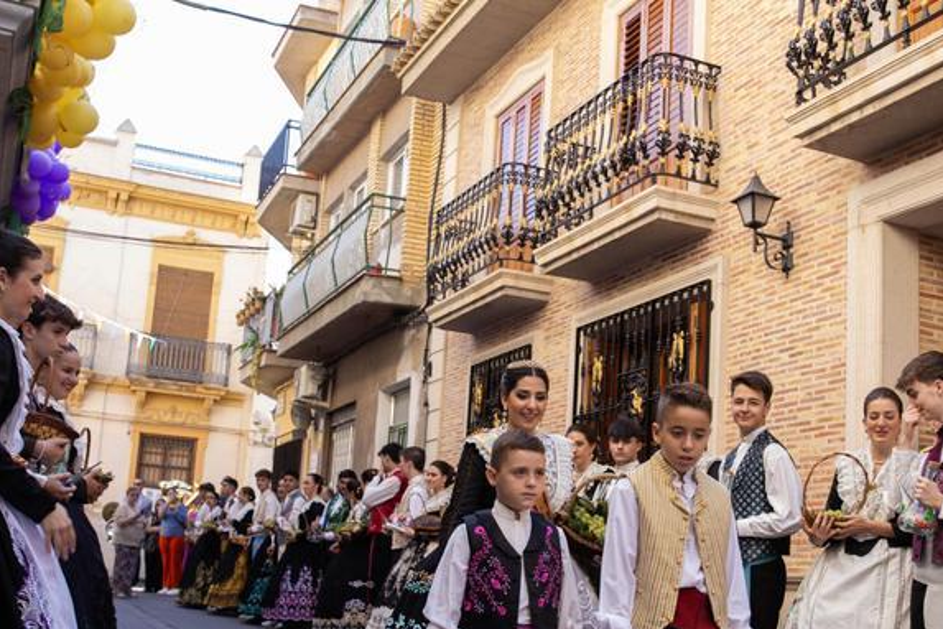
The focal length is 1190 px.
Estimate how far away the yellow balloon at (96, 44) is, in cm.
823.4
